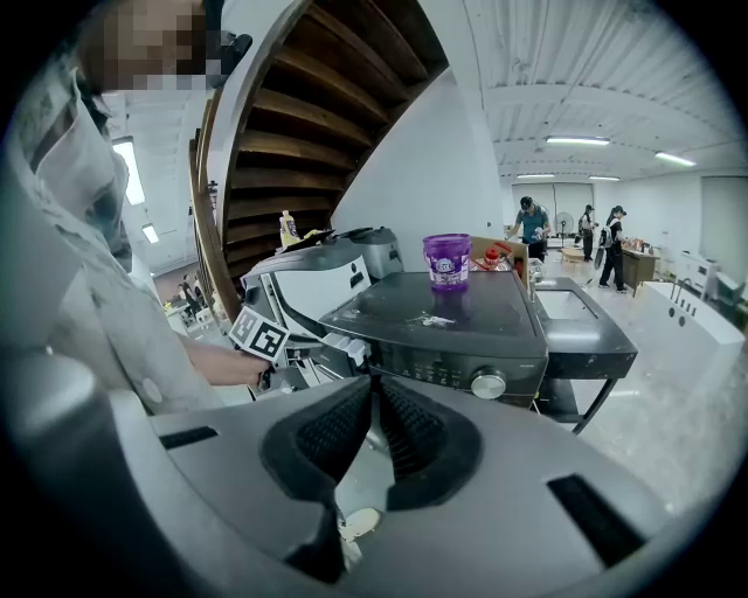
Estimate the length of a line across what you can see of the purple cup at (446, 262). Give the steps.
Actual size ≈ 13.6 cm
Edges: (428, 263), (468, 261)
Apparent size = sqrt((468 - 428)^2 + (263 - 261)^2) = 40 px
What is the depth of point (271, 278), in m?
0.800
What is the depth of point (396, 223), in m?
1.719
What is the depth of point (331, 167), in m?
1.498
